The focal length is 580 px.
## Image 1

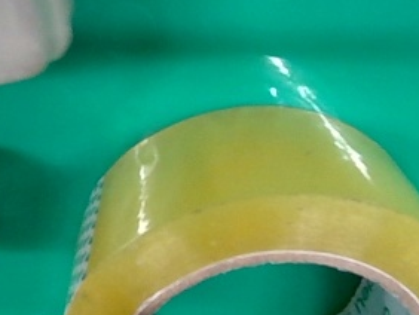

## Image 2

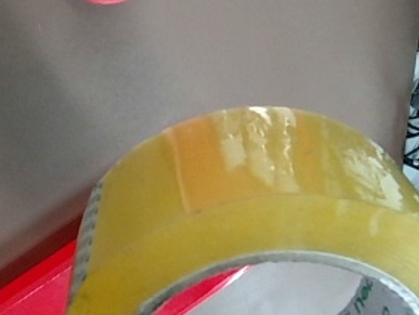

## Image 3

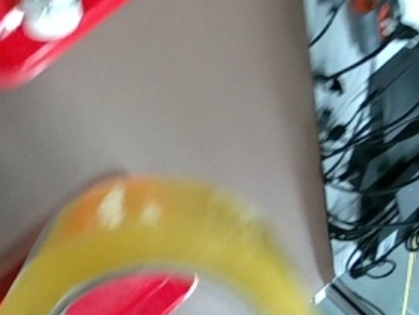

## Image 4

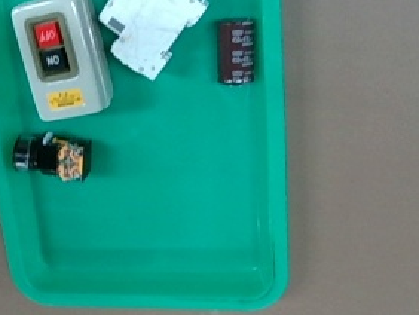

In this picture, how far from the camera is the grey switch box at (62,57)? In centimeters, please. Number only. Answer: 44.6
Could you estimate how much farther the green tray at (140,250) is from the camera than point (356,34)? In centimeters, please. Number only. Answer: 8.2
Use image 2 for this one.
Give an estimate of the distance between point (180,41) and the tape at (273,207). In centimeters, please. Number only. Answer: 35.8
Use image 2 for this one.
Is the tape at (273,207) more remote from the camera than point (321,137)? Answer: no
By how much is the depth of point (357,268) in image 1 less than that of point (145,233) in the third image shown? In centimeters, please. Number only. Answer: 7.5
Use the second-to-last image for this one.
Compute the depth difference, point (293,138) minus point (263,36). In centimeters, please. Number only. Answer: 17.7
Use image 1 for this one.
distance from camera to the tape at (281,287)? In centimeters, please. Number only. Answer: 19.8
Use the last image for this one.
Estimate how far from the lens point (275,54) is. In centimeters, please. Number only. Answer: 46.0
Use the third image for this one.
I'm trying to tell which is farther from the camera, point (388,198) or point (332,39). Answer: point (388,198)
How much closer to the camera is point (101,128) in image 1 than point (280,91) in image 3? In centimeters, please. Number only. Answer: 53.7
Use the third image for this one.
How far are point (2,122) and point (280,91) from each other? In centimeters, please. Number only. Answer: 35.5
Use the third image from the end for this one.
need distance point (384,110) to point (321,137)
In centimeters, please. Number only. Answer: 61.3
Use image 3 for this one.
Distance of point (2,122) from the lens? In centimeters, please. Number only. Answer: 45.8
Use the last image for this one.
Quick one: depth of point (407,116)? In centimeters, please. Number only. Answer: 50.0
